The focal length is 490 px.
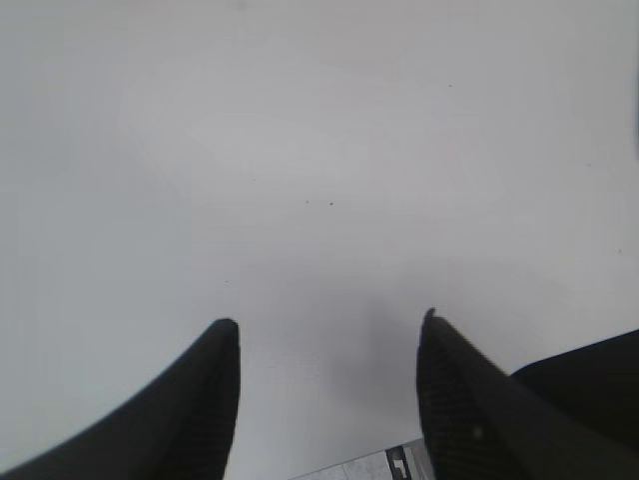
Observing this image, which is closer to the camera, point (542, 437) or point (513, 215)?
point (542, 437)

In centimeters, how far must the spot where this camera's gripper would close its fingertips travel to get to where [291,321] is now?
18.8

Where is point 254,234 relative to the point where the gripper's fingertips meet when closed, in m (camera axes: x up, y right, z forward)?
(0.025, -0.043, 0.183)

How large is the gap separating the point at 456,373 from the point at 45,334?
11.63 inches

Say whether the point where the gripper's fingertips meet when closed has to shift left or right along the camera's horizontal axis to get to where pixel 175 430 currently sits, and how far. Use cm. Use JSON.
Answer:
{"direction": "left", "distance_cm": 2.4}

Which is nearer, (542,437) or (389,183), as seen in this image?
(542,437)

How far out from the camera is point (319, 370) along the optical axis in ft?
1.00

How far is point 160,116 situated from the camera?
30.0cm

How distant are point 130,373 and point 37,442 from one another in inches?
2.94

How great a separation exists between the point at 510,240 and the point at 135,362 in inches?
9.59

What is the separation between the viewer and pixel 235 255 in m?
0.30

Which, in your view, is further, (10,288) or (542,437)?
(10,288)

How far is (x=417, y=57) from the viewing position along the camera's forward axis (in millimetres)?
296

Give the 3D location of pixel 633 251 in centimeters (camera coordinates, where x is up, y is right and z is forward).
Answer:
(-1.7, 19.0, 30.0)

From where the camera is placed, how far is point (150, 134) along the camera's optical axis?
301 millimetres

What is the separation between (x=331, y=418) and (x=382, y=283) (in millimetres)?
90

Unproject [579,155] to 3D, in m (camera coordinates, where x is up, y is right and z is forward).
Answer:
(0.041, 0.156, 0.298)

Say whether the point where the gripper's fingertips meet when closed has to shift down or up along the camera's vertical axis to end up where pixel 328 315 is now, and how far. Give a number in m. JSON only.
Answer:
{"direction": "down", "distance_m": 0.025}

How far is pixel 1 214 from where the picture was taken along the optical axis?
0.31 metres

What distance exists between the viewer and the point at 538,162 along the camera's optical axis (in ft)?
0.98

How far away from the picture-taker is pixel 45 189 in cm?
30.4

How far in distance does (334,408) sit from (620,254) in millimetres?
198

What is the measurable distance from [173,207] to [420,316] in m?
0.17

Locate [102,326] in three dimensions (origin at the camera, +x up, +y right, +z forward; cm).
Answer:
(-6.4, -13.5, 30.8)

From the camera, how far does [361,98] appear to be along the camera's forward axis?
0.976 feet
